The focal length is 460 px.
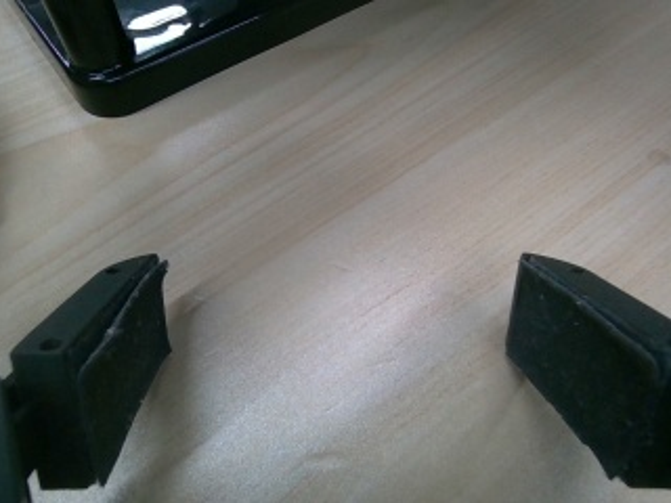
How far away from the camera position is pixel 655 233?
0.416ft

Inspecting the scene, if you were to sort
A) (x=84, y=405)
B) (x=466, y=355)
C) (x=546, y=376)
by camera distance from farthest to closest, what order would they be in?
(x=466, y=355) → (x=546, y=376) → (x=84, y=405)

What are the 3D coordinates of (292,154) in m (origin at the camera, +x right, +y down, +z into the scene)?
(-0.013, -0.028, 0.130)

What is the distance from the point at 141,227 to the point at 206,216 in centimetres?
1.7

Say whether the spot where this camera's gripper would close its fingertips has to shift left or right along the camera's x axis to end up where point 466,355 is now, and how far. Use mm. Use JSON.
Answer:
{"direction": "right", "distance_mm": 30}

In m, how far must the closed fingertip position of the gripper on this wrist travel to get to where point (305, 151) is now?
0.041

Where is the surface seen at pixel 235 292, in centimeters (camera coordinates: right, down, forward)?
(-2.4, 1.0, 10.8)

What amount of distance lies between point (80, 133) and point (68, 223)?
3.1 cm

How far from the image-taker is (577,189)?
132 mm

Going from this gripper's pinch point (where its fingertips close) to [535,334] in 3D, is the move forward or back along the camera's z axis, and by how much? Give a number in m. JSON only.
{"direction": "back", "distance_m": 0.029}

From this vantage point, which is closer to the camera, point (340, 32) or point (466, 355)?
point (466, 355)

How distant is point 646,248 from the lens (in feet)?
0.408

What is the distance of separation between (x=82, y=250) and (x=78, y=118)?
1.84 inches

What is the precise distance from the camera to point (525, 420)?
10.1cm

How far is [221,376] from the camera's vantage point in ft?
0.324

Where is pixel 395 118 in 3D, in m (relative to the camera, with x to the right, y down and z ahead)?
(0.018, -0.040, 0.140)

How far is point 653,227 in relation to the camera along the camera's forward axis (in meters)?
0.128

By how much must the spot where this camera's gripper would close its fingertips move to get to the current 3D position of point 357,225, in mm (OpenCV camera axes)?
(6, -14, 6)

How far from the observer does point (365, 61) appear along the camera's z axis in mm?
151

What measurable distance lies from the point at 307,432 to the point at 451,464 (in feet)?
0.099

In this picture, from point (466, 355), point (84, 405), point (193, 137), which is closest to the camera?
point (84, 405)

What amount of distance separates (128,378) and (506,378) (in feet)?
0.259

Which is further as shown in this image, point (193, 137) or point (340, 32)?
point (340, 32)

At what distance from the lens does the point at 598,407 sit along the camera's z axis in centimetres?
7.1

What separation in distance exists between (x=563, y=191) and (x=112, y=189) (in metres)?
0.124

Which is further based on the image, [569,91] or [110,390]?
[569,91]

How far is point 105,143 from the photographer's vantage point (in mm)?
126
